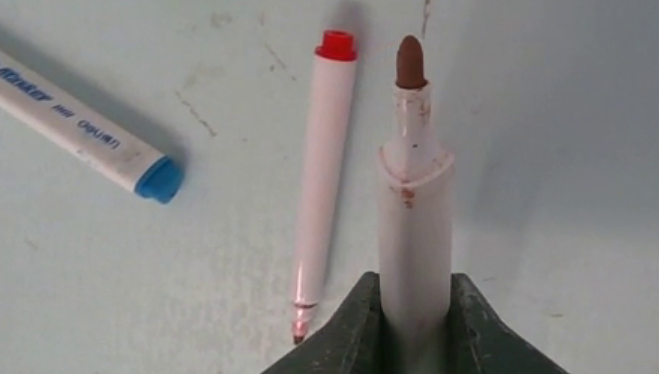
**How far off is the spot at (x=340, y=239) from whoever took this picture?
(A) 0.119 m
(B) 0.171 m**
B

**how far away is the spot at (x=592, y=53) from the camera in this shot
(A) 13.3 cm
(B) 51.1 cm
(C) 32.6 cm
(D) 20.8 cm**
A

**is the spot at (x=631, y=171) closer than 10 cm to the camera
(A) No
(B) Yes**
A

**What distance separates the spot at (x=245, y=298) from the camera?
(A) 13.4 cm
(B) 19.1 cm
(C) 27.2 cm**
B

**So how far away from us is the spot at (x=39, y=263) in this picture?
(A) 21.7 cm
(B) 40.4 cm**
A

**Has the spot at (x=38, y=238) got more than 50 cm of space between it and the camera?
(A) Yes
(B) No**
B

